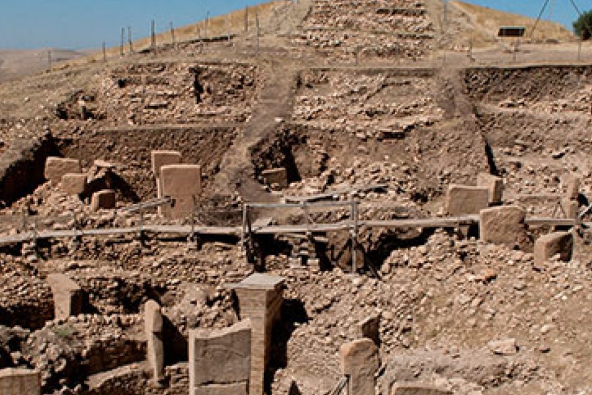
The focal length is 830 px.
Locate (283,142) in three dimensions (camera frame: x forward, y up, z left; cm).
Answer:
(2275, 151, 35)

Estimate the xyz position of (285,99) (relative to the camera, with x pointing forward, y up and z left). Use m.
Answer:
(24.93, 2.93, 0.31)

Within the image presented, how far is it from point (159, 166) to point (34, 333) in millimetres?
9174

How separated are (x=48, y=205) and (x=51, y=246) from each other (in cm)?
340

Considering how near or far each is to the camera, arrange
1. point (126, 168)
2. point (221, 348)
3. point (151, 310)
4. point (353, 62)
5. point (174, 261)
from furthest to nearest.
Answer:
point (353, 62), point (126, 168), point (174, 261), point (151, 310), point (221, 348)

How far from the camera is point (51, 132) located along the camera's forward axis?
73.9 feet

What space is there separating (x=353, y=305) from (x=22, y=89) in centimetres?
1582

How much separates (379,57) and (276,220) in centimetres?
1367

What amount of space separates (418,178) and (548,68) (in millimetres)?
7204

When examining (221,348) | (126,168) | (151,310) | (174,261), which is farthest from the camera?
(126,168)

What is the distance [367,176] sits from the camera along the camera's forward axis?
2162cm

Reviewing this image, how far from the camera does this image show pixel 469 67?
26.5m

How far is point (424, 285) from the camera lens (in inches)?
593

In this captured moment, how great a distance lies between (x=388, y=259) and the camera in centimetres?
1719

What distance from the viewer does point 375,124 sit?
23414 millimetres

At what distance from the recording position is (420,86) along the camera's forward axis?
25713mm

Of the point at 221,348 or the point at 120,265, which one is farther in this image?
the point at 120,265

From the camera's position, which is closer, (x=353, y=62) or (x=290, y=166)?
(x=290, y=166)

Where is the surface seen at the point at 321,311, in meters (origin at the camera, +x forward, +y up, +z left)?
(15.34, -2.11, -0.47)

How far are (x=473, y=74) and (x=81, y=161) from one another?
12.3 m

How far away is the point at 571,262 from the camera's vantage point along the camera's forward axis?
1452cm

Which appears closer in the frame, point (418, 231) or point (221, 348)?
point (221, 348)

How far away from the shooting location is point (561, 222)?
667 inches
